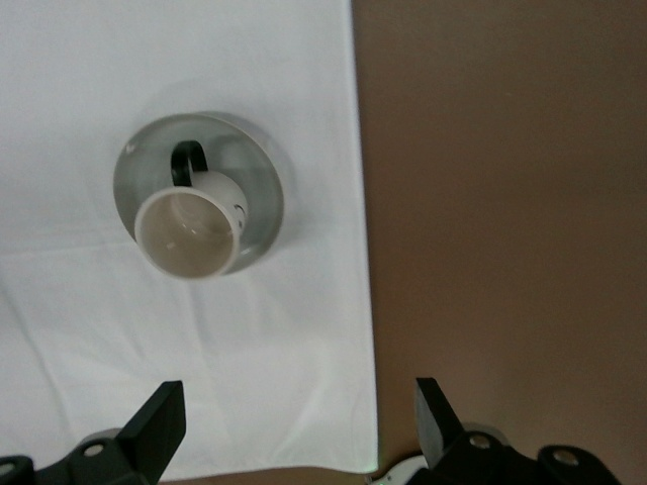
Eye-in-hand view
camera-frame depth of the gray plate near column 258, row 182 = 422mm
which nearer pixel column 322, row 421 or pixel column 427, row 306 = Pixel column 427, row 306
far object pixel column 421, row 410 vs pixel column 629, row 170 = Pixel column 629, row 170
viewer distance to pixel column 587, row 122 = 398mm
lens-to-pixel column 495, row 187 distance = 428mm
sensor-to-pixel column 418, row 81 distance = 384mm
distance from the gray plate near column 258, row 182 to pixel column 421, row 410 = 327mm
